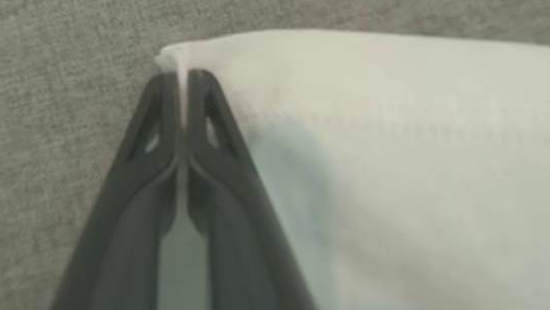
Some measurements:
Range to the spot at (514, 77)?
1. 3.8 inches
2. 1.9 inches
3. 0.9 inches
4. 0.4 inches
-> 1.
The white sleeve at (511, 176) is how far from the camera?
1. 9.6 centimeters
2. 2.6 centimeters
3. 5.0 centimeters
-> 1.
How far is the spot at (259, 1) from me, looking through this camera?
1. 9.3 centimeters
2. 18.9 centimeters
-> 1.
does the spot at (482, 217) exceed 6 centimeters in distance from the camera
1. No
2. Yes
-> 2.
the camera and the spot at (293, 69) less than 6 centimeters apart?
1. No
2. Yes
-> 1.
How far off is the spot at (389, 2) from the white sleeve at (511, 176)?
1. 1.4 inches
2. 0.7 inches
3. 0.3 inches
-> 1.
